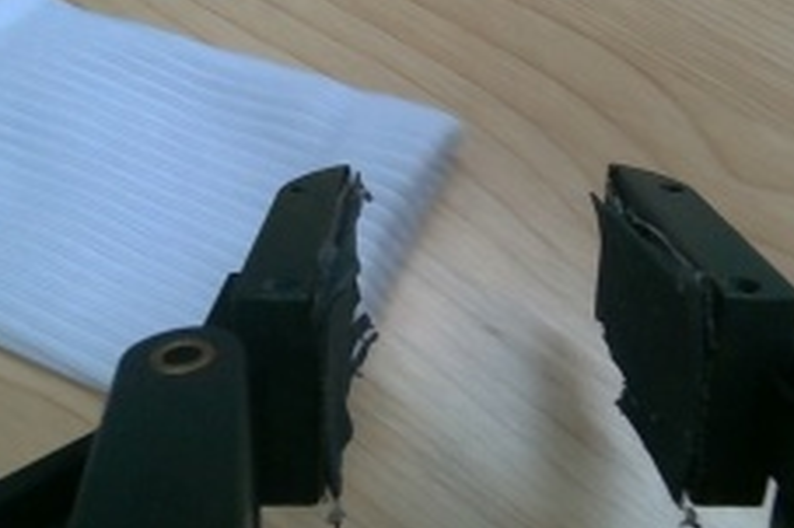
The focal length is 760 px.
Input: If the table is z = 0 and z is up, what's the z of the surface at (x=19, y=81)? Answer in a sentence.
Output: Its height is 0.0 centimeters.
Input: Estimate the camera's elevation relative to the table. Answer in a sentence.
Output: The camera is at 13.2 centimeters.
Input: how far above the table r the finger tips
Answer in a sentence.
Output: The drop is 3.0 centimeters.
